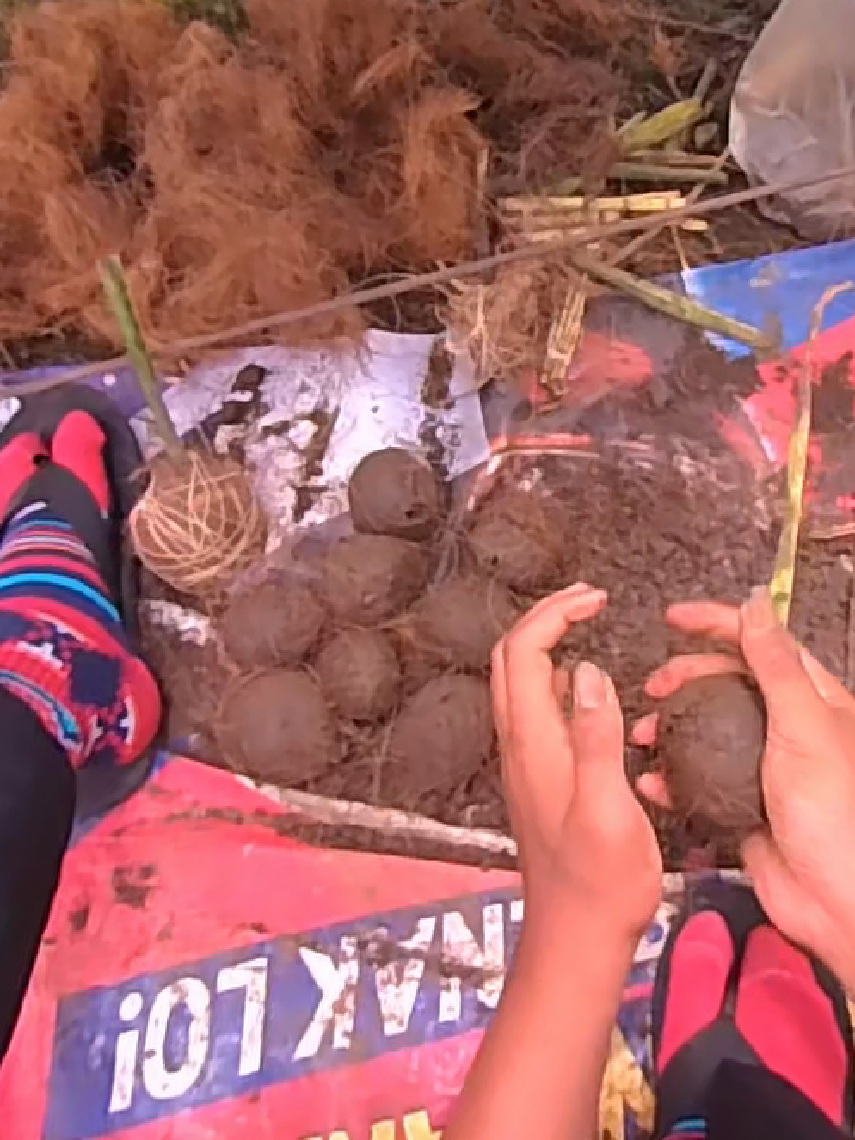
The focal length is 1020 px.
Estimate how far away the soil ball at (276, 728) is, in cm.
64.3
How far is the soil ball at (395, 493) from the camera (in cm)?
70.3
